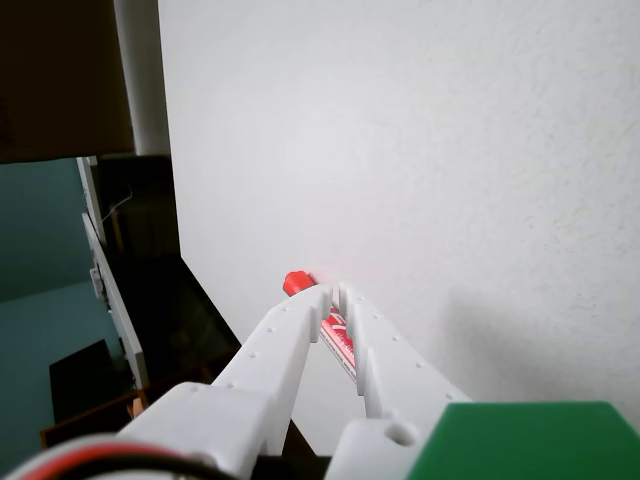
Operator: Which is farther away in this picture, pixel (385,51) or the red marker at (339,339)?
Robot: the red marker at (339,339)
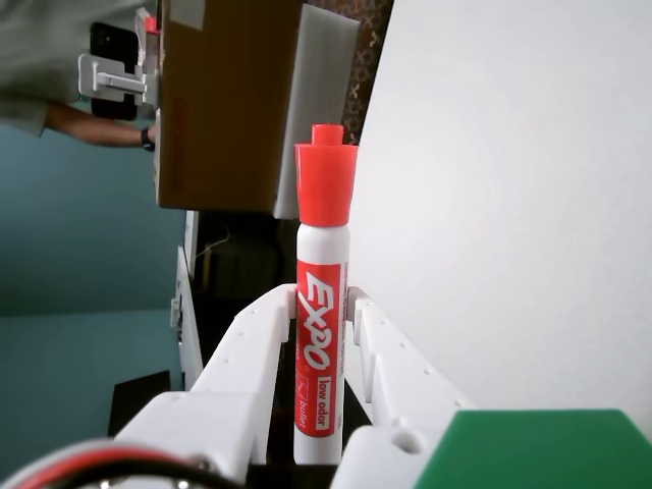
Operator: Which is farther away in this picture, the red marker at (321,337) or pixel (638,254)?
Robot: pixel (638,254)
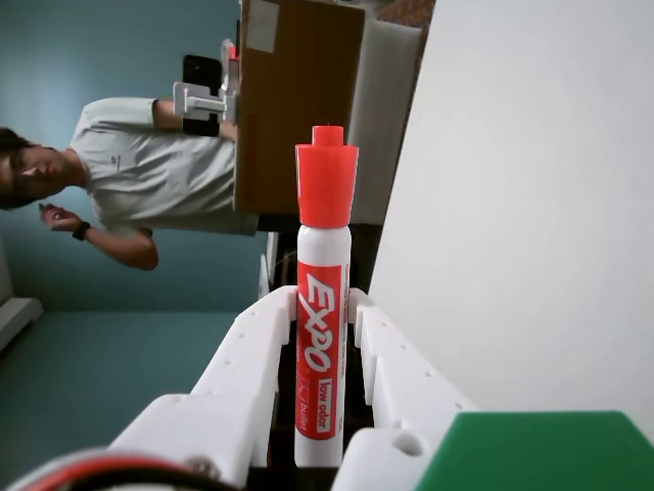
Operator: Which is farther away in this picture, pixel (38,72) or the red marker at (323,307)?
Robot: pixel (38,72)
